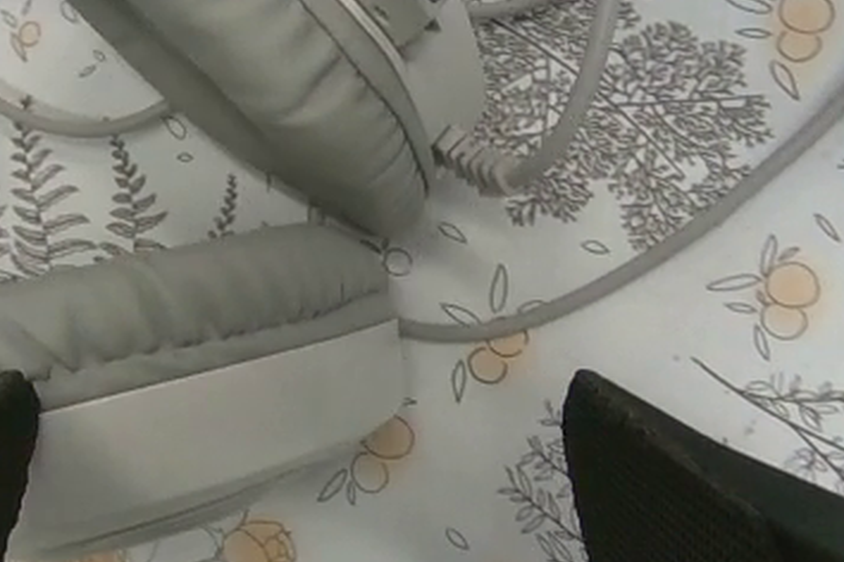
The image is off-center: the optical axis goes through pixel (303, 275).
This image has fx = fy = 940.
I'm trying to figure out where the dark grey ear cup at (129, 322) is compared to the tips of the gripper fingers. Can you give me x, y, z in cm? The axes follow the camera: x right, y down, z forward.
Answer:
(-2.7, -1.1, 0.4)
